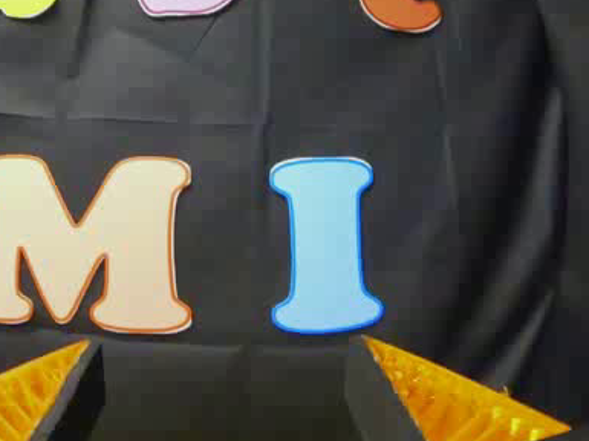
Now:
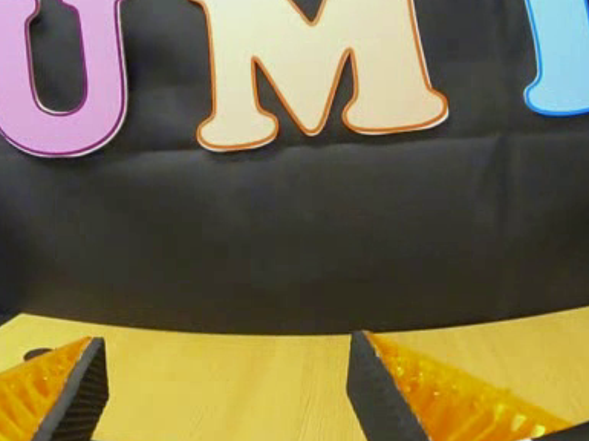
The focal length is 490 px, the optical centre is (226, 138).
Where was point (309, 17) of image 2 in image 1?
[75, 219]
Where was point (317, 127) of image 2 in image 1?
[66, 317]
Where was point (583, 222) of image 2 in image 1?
[333, 429]
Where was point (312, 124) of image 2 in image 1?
[62, 314]
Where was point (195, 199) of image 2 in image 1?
out of view
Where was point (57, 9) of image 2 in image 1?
out of view
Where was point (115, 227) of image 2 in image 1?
out of view
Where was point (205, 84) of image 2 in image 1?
out of view
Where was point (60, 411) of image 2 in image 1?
on the gripper
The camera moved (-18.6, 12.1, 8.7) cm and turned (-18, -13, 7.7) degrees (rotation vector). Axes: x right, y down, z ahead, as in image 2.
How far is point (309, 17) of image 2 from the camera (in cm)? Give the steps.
Same point in image 1: (75, 219)
Lens distortion: too large to triangulate
Estimated depth: about 69.6 cm
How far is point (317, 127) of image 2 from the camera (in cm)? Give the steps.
Same point in image 1: (66, 317)
Lens distortion: too large to triangulate
Estimated depth: about 70.3 cm
